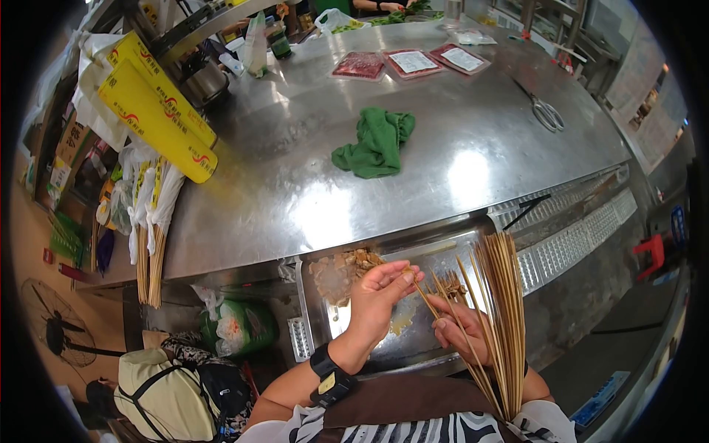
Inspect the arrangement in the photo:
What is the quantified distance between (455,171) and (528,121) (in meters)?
0.286

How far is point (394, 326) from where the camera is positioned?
15.01 inches

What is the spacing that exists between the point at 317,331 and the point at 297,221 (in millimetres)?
201

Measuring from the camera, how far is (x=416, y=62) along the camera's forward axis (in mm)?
501

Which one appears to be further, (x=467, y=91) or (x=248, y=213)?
(x=467, y=91)

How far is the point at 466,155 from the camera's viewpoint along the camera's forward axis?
0.378 metres

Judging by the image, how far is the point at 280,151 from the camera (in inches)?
17.75

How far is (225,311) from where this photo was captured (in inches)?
31.65

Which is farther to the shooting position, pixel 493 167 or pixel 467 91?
pixel 467 91

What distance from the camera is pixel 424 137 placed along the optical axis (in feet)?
1.339

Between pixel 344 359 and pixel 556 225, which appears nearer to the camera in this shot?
pixel 344 359

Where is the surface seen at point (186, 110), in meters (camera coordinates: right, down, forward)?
(-0.421, -0.258, 0.401)

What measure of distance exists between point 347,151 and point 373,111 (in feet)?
0.278

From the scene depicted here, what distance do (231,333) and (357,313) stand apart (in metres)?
0.814

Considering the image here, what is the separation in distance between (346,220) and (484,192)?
0.793ft

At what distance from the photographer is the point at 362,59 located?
1.744 feet

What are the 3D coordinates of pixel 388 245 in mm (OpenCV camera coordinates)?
(62, 61, 439)

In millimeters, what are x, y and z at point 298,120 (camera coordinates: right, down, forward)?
(-132, -215, 479)

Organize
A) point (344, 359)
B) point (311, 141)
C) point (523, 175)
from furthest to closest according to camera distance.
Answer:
point (311, 141)
point (523, 175)
point (344, 359)

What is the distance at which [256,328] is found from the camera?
83.8 cm

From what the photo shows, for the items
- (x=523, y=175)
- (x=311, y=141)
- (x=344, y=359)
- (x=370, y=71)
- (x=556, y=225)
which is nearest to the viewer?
(x=344, y=359)

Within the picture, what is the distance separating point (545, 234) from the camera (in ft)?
3.508

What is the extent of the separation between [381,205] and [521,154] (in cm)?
31.7
